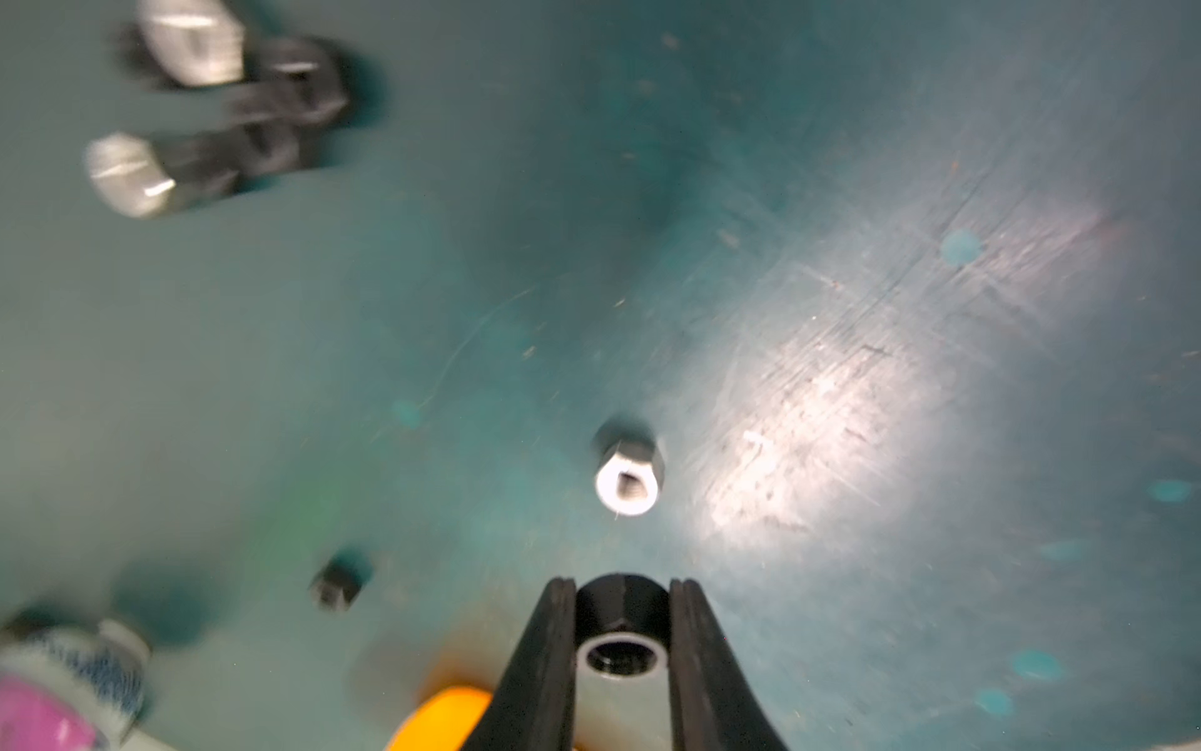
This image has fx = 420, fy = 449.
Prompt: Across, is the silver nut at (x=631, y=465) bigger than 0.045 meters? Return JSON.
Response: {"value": false}

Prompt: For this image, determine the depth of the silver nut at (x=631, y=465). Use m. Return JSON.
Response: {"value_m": 0.156}

